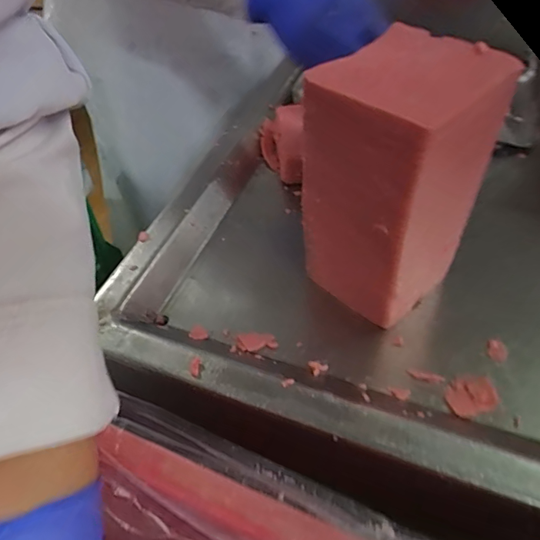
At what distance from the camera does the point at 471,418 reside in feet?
1.040

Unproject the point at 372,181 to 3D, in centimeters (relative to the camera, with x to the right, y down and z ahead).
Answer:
(6.0, -5.2, 27.1)

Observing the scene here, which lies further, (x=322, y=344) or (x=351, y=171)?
(x=322, y=344)

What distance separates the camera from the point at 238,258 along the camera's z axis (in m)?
0.445

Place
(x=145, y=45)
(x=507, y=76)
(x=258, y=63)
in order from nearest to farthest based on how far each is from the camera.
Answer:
(x=507, y=76), (x=145, y=45), (x=258, y=63)

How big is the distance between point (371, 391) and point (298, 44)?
1.020ft

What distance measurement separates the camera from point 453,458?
0.281 m

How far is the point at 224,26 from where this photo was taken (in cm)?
63.6

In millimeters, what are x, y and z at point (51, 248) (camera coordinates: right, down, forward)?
(-88, -9, 187)

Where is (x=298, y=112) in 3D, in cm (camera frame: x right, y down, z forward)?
(3.1, -17.2, 50.5)

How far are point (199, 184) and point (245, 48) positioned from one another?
19.9 cm

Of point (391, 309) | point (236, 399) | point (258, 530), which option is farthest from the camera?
point (391, 309)

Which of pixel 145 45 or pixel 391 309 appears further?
pixel 145 45

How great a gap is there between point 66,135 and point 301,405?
21.4cm

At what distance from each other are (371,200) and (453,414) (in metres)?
0.161

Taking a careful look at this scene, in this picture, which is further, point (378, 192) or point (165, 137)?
point (165, 137)

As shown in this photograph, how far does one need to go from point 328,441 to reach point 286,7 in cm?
37.8

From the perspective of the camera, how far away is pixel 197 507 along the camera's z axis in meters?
0.207

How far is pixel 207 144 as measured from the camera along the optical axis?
0.621 metres

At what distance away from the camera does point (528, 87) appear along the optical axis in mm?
485

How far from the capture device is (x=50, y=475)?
17.1 centimetres

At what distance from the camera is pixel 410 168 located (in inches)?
9.44

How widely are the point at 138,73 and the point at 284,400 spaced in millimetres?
517
